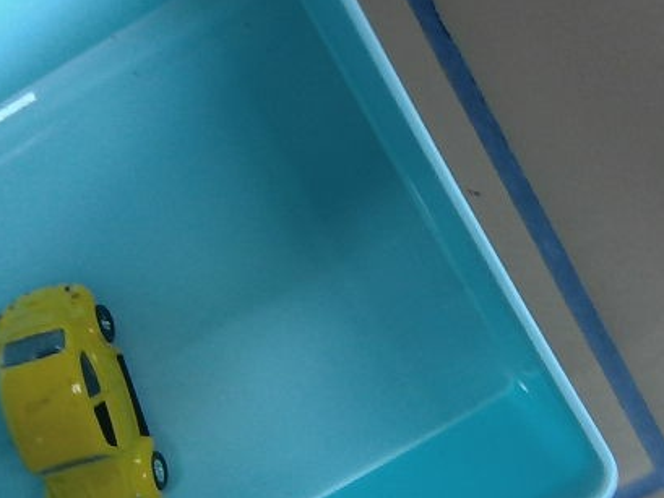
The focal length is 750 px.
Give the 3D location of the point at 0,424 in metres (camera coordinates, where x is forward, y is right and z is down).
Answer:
(0.342, -0.148, 0.078)

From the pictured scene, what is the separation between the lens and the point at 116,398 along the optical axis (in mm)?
316

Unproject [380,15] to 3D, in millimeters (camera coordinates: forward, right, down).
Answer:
(318, 21, -98)

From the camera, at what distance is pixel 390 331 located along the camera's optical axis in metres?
0.33

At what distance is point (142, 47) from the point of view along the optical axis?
12.63 inches

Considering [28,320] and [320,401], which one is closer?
[28,320]

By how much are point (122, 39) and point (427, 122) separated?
13.3cm

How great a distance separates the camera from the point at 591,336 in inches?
12.98

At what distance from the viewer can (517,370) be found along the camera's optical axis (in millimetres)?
326

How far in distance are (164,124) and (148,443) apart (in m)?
0.14

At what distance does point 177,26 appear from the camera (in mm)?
319

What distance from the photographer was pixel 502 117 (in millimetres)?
321

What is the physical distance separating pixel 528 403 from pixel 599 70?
0.14 meters

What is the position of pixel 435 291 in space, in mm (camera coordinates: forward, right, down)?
(327, 46, 19)

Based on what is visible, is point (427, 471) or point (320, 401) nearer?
point (427, 471)

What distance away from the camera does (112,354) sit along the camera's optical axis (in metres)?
0.32

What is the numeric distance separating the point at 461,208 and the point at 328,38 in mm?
119

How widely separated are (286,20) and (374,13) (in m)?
0.04

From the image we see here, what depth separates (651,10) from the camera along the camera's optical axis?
12.31 inches
